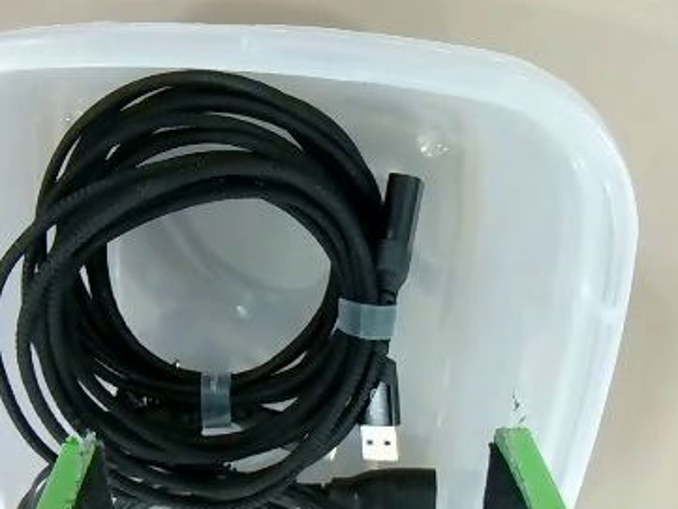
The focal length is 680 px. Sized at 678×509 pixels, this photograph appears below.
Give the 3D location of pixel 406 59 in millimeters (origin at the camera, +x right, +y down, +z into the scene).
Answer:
(14, -40, 135)

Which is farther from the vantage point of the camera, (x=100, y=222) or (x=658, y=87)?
(x=658, y=87)

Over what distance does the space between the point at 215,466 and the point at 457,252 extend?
12.3cm

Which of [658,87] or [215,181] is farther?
[658,87]

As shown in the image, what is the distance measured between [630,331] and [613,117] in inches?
3.73

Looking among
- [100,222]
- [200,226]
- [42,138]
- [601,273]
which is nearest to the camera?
[601,273]

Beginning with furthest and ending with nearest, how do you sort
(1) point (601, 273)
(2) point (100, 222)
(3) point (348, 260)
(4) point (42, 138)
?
(4) point (42, 138) → (3) point (348, 260) → (2) point (100, 222) → (1) point (601, 273)

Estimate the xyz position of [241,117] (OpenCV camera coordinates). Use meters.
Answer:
(-0.030, -0.042, 0.206)

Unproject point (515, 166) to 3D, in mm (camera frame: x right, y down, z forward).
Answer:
(68, -34, 256)

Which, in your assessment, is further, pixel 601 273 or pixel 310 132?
pixel 310 132

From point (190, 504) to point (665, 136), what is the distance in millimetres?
227

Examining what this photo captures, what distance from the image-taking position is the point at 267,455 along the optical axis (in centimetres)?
25.1

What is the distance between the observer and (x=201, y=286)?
272mm

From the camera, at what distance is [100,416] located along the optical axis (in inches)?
8.38

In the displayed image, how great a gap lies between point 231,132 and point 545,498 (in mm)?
141

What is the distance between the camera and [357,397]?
8.66 inches

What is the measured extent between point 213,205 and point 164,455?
0.097 m

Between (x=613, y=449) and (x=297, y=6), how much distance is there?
0.802 ft

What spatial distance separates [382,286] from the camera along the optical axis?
0.212m

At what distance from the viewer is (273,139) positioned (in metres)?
0.205

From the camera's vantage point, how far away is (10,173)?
0.745ft

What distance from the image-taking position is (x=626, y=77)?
9.43 inches

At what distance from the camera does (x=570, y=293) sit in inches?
6.17
